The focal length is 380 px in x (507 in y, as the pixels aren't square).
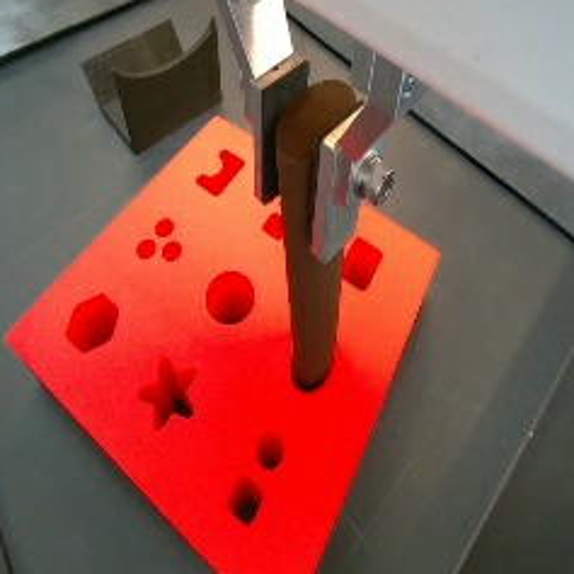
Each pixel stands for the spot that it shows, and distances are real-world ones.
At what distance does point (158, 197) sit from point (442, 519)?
0.925 feet

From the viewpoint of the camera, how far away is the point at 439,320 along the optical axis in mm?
332

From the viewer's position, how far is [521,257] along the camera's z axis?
1.209 feet

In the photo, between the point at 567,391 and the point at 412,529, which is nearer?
the point at 412,529

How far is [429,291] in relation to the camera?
34.6cm

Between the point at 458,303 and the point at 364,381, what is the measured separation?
5.62 inches

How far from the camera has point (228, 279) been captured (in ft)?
0.943

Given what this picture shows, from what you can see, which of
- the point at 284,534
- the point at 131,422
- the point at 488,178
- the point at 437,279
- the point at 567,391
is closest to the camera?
the point at 284,534

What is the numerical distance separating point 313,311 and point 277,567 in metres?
0.105

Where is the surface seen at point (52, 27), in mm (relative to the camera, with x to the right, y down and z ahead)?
(-316, -261, 497)

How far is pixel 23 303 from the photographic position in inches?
12.63

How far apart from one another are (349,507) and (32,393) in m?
0.246

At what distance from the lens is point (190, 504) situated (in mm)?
210

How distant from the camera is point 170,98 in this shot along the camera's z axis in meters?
0.407

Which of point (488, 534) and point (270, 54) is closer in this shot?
point (270, 54)

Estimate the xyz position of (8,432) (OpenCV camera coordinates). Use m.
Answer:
(-0.205, 0.080, 0.271)

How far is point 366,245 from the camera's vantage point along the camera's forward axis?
0.305 meters

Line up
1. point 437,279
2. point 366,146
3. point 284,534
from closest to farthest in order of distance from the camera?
1. point 366,146
2. point 284,534
3. point 437,279

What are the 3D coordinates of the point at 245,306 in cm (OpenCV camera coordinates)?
(-3.3, 1.2, 29.9)

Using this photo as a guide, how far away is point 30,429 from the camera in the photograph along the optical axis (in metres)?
0.273

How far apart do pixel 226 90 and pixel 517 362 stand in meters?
0.385

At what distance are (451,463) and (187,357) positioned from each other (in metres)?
0.198

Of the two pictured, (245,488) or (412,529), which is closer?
(245,488)
